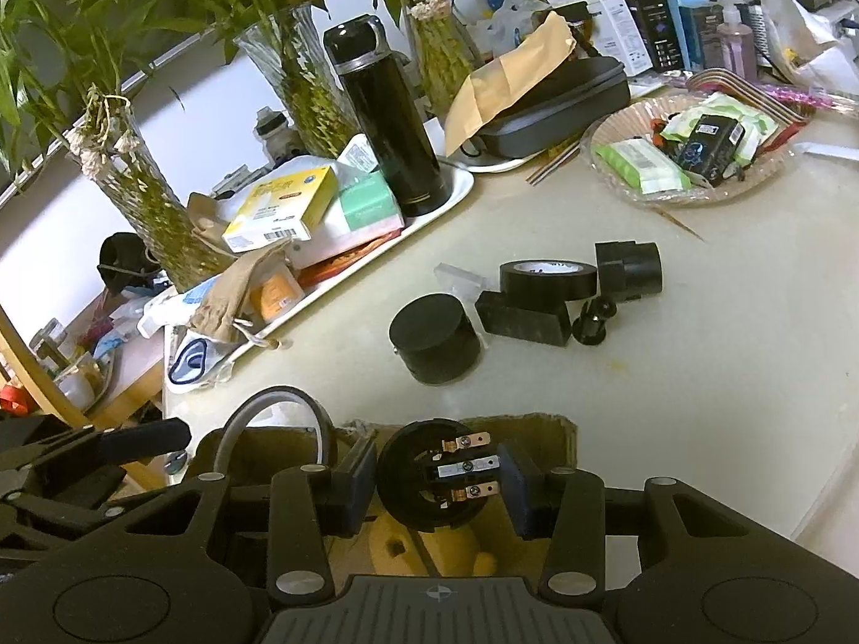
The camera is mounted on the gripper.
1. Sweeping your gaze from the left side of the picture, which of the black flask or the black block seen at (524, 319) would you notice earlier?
The black flask
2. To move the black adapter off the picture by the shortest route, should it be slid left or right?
Right
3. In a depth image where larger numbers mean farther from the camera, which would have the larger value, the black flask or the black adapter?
The black flask
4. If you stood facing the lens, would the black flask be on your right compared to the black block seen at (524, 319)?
Yes
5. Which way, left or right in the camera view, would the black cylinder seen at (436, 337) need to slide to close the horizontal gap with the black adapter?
Right
